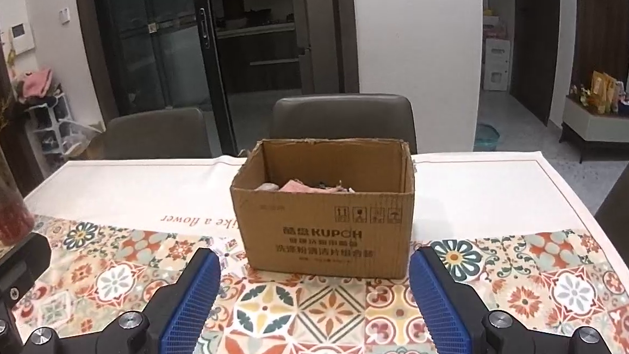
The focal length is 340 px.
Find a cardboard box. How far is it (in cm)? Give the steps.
Position in the image: (358, 234)
Endpoints: (234, 205), (412, 209)
Span in pixels = √((412 - 234)² + (209 - 205)²) = 178 px
Physical span ≈ 22.4 cm
Distance from the camera = focal length × physical span / span in pixels = 340 × 22.4 / 178 = 42.8 cm
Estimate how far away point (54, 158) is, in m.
1.727
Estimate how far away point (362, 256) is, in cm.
43.1
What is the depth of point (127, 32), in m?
1.632
